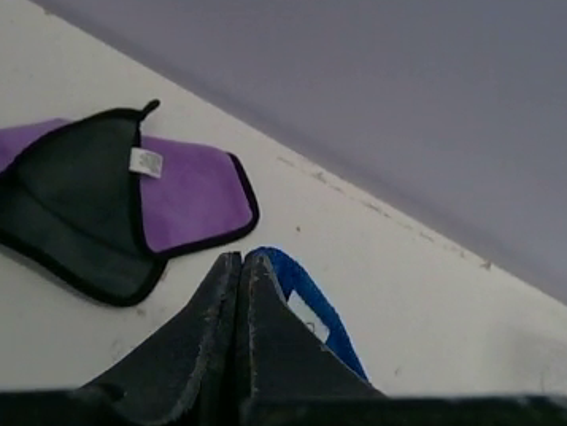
[request] I'd like the distance from the camera to the spot at pixel [259, 154]. [metres]
[reply] 0.656 m
[request] How far is the spot at pixel [445, 139] from me, looking through this camera, in metres?
[reply] 0.627 m
[request] What distance is the spot at pixel [0, 347] from the camera at, in metres?
[reply] 0.462 m
[request] How far into the scene is the spot at pixel [262, 167], counting from the camera, in metres?
[reply] 0.649 m
[request] How far is the spot at pixel [273, 137] from where the picture was taken, in metres?
[reply] 0.676 m
[request] Report the point-to-point distance between the spot at pixel [57, 13] and the spot at pixel [259, 154]. [metres]
[reply] 0.253 m
[request] Estimate how far from the lens the spot at pixel [57, 13] is. [metres]
[reply] 0.616 m
